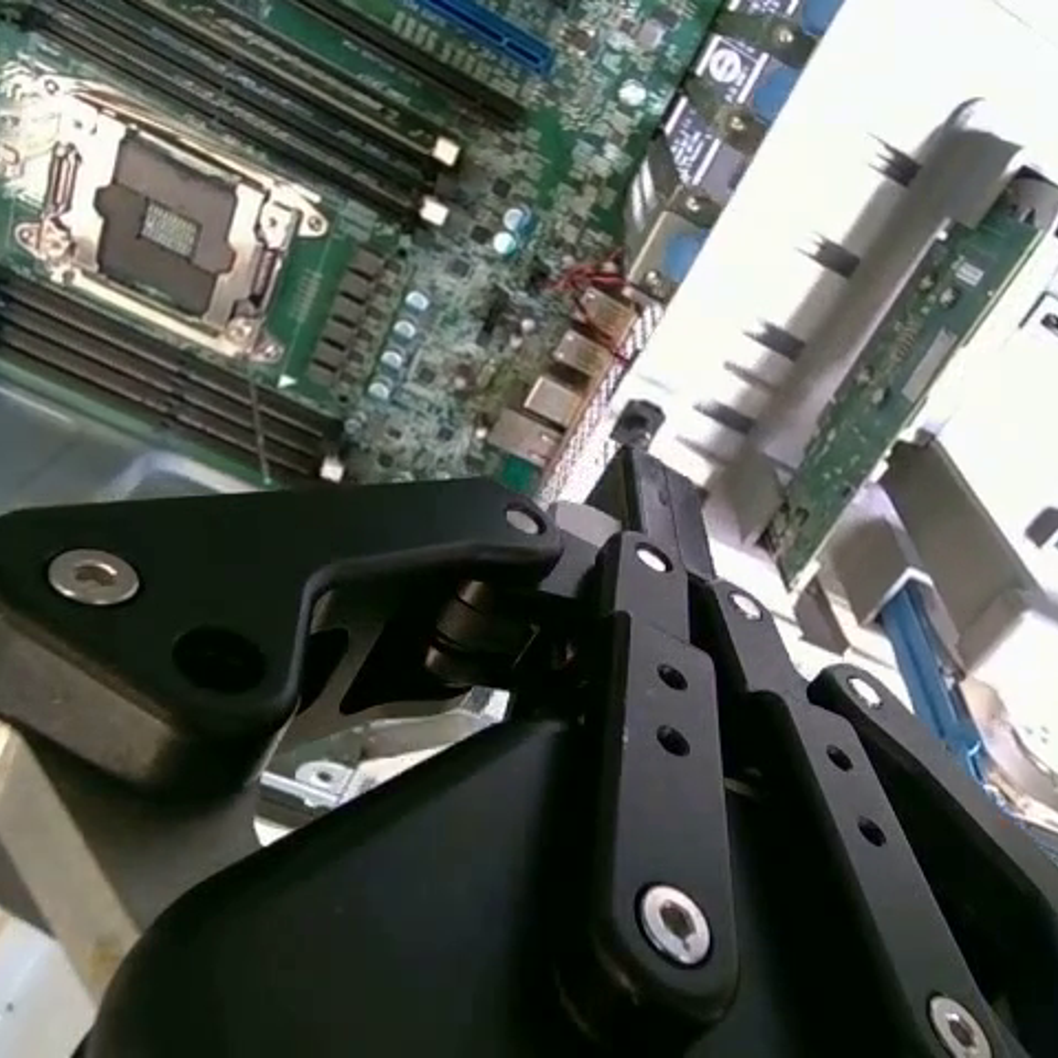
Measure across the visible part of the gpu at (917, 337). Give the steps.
Physical size ≈ 15.1 cm
Opposite edges: (769, 547), (1015, 201)
Size in the image = sqrt((1015 - 769)^2 + (547 - 201)^2) = 425 px
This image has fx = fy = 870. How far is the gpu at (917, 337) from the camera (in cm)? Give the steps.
Depth = focal length * physical size / size in the image = 870 * 15.1 / 425 = 30.9 cm
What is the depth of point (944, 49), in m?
0.31
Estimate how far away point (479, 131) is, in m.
0.30
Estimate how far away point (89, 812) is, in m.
0.06
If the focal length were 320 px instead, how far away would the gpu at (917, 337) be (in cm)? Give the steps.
Depth = focal length * physical size / size in the image = 320 * 15.1 / 425 = 11.4 cm
